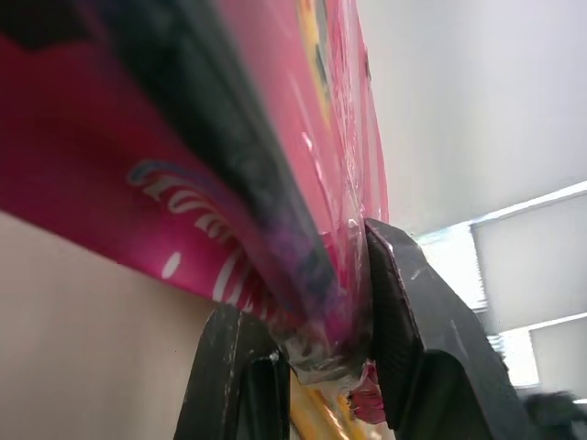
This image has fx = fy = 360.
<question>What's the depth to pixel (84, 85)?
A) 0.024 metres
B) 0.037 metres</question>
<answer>B</answer>
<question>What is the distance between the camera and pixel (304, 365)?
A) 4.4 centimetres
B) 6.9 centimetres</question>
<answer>B</answer>
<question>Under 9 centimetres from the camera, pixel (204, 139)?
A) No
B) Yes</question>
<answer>B</answer>
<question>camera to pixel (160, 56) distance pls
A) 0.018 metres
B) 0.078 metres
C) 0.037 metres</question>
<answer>C</answer>
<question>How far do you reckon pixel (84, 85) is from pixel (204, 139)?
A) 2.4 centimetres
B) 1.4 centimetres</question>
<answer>B</answer>
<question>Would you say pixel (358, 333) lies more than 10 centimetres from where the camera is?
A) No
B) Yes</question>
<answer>A</answer>
